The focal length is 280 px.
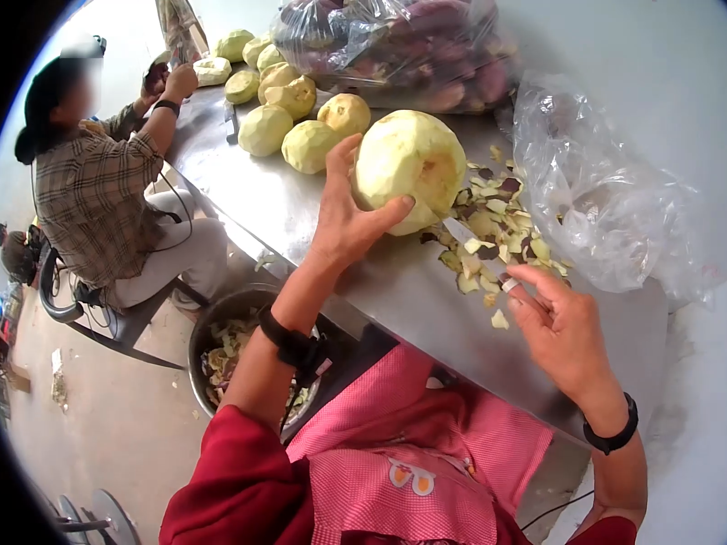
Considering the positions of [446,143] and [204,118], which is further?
[204,118]

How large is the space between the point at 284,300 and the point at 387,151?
7.16 inches

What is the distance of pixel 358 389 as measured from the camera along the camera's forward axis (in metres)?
0.399

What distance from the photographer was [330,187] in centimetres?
27.7

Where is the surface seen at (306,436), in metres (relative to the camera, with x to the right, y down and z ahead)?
(-0.097, 0.252, 0.375)

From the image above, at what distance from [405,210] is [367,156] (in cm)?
7.4

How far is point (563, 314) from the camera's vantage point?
0.572 ft

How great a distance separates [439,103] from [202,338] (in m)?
1.139

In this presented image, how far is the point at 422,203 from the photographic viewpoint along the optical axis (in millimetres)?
295

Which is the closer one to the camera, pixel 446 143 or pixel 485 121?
pixel 446 143

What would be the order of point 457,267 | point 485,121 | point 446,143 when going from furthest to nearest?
1. point 485,121
2. point 457,267
3. point 446,143

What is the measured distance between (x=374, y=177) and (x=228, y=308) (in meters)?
0.912

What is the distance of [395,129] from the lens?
26.2 cm

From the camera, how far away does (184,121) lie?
1.828 ft

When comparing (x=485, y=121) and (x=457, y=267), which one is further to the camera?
(x=485, y=121)

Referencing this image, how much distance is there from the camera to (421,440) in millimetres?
392

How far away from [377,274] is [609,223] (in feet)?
1.211

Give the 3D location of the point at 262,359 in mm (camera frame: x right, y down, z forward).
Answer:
(-107, 89, 267)

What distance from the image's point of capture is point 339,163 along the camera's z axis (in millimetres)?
276

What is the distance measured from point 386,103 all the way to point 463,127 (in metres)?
0.199

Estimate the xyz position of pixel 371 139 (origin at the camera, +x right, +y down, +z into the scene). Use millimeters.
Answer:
(5, -143, 277)

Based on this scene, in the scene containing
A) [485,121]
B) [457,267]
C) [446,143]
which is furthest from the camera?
[485,121]

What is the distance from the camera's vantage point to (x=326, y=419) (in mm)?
388
